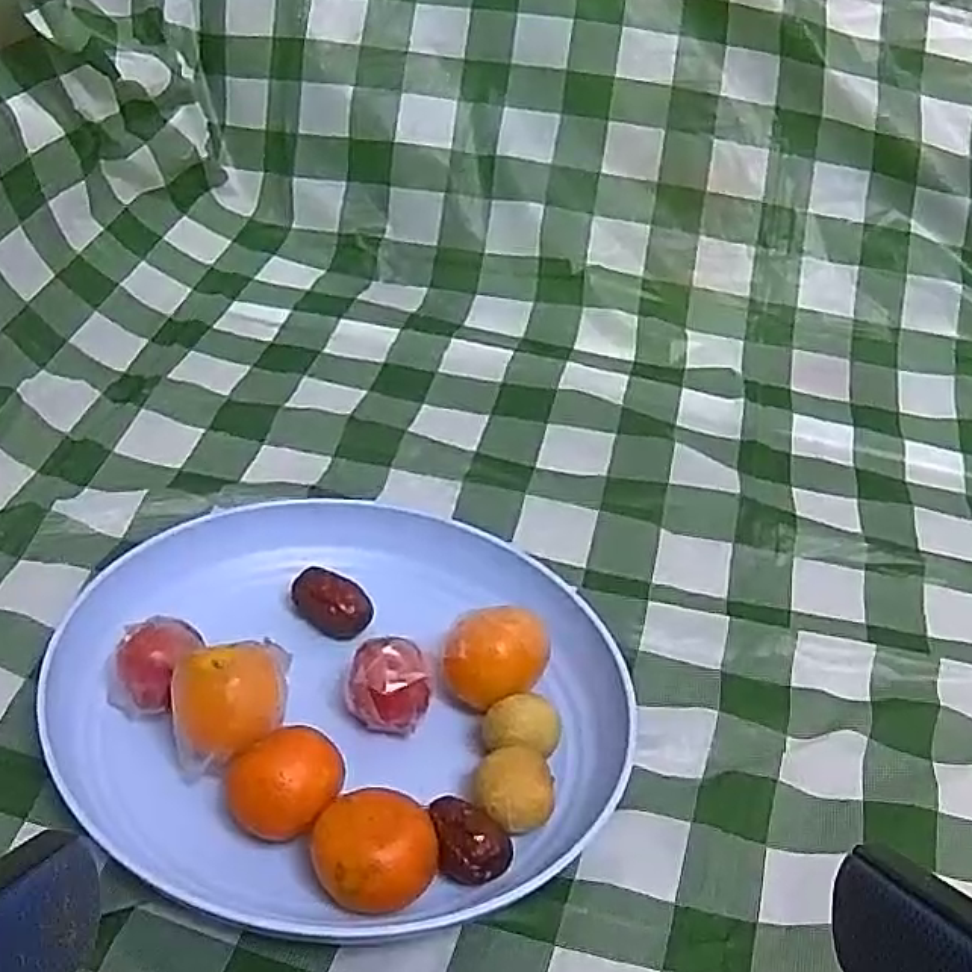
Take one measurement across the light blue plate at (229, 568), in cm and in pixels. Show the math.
Real size ≈ 20.0 cm
Opposite edges: (40, 681), (631, 760)
Apparent size = sqrt((631 - 40)^2 + (760 - 681)^2) = 596 px
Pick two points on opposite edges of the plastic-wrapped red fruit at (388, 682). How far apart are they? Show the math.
Real size ≈ 3.3 cm
Opposite edges: (388, 636), (388, 735)
Apparent size = 735 - 636 = 99 px
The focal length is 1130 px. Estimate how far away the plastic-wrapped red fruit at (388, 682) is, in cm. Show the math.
Depth = focal length * real size / apparent size = 1130 * 3.3 / 99 = 37.7 cm
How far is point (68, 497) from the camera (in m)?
0.467
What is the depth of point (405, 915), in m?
0.328
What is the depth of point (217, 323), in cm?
58.9
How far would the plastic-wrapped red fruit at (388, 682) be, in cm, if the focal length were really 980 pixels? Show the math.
Depth = focal length * real size / apparent size = 980 * 3.3 / 99 = 32.7 cm
